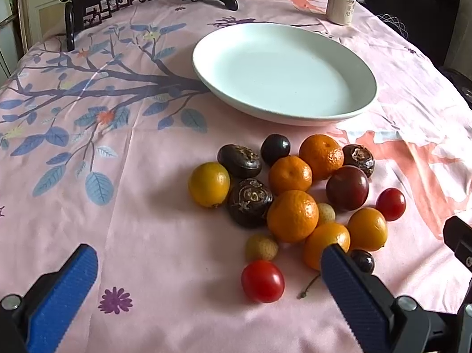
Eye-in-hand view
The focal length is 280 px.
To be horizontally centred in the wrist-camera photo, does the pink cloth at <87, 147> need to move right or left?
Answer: Right
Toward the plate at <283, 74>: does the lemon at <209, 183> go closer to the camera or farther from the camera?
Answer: Farther
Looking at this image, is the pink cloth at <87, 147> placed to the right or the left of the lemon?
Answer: Left
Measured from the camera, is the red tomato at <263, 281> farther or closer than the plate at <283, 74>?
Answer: Closer
